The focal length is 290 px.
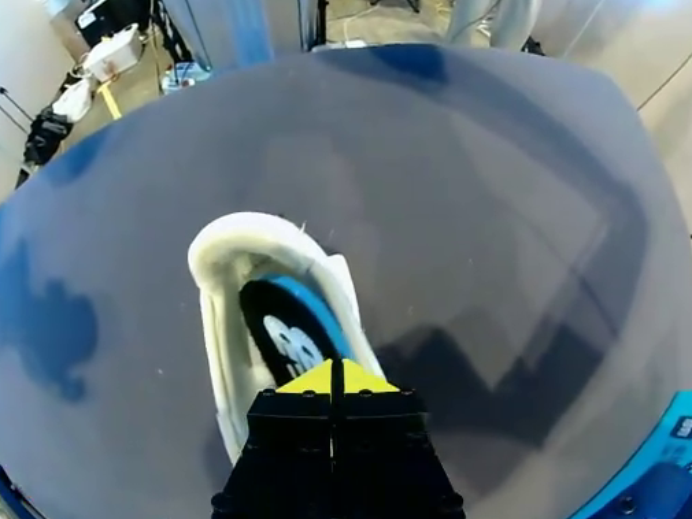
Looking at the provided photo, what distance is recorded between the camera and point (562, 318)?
0.218 meters

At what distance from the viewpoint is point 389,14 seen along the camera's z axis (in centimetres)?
143.4

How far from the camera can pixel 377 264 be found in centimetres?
22.2

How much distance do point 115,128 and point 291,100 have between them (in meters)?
0.230

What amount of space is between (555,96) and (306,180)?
1.280 ft

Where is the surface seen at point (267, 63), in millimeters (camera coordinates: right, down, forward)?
(-90, -227, 271)

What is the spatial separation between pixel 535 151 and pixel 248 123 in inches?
12.21

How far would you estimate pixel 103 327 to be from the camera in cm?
19.5

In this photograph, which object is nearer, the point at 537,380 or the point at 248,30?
the point at 537,380

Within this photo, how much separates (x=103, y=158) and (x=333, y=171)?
0.278 meters

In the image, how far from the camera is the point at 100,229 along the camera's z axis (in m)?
0.216

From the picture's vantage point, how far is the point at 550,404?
19.8 cm

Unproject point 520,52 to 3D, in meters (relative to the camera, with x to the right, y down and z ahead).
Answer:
(0.284, -0.329, 0.314)

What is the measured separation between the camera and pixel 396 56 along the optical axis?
283 mm

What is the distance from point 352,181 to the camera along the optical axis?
23.8cm

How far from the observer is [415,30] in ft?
4.559

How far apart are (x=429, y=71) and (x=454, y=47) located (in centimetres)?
8.8

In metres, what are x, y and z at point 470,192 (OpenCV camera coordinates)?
(0.114, -0.060, 0.242)

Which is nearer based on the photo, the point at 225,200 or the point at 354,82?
the point at 225,200

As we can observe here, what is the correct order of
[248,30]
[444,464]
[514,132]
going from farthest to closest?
[248,30] → [514,132] → [444,464]

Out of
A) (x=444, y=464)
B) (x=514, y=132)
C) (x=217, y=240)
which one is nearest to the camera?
(x=217, y=240)

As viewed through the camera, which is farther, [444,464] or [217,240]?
[444,464]

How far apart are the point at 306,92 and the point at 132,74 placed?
2031mm
